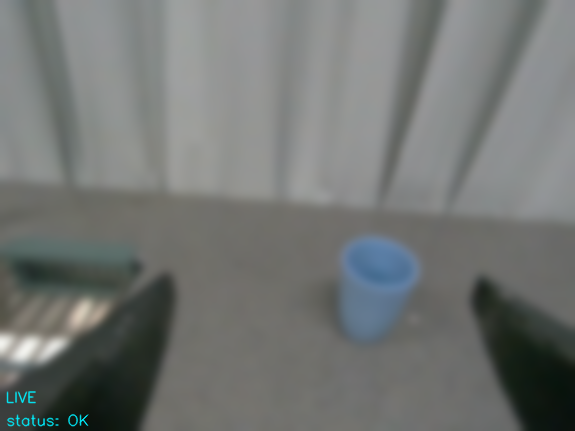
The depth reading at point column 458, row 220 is 64.7 cm.
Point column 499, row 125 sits 54.3 cm from the camera.
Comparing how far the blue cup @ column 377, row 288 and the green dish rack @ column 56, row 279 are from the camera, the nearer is the blue cup.
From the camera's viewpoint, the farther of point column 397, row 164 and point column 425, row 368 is point column 397, row 164.
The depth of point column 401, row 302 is 35.9 cm.
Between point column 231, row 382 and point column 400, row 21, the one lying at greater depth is point column 400, row 21.
